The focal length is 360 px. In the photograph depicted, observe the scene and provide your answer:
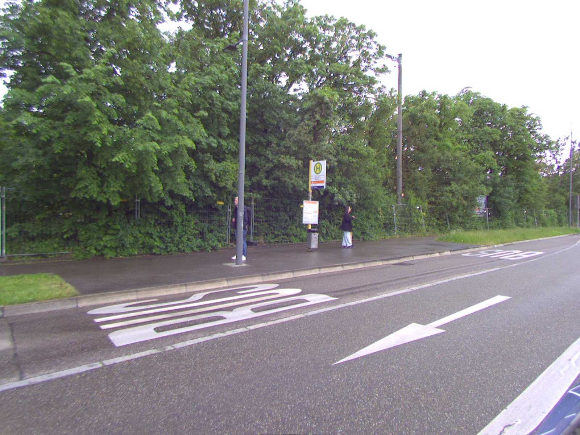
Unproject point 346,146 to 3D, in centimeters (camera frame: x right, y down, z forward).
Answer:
(286, -343, 1807)

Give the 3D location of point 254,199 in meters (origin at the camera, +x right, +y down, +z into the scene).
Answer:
(-1.65, -0.78, 16.54)

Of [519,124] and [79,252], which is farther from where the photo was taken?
[519,124]

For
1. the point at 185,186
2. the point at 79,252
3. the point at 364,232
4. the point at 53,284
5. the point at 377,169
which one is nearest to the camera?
the point at 53,284

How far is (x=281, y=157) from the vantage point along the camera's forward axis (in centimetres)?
1434

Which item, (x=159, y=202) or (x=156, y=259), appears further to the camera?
(x=159, y=202)

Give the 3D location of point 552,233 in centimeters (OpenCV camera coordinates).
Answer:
(1876, 111, 2568)

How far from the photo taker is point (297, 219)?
1715cm

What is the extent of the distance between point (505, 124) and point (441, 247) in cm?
3123

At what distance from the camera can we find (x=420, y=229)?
2353 cm

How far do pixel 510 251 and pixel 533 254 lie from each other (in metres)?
1.23

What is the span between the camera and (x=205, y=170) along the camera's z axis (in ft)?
42.6

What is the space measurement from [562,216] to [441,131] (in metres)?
28.2

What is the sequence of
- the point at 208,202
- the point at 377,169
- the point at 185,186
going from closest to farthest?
the point at 185,186 < the point at 208,202 < the point at 377,169

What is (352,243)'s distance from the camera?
56.5 feet

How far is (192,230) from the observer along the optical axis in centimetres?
1321

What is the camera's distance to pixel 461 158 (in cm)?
2716

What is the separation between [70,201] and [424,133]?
1031 inches

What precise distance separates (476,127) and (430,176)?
484 inches

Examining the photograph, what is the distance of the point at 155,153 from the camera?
34.0 ft

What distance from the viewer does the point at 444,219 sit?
2593cm

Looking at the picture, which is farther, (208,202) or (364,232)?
(364,232)

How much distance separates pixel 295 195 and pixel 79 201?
8660 millimetres
